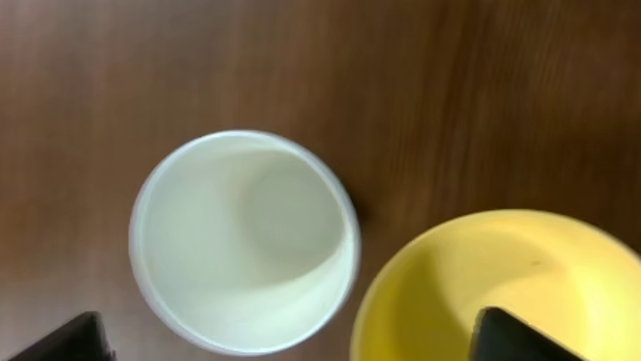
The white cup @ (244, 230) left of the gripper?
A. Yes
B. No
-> A.
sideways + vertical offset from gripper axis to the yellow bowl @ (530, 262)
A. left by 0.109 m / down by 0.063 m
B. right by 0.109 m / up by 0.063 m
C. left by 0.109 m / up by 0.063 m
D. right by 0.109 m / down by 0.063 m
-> D.
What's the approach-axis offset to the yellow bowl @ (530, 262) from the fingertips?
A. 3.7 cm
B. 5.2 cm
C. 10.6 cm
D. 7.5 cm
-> C.
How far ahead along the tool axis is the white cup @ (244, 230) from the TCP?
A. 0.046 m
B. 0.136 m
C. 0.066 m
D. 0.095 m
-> B.
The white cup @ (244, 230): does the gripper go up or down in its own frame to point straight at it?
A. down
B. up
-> A.
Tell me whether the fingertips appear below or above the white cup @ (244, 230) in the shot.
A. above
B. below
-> B.
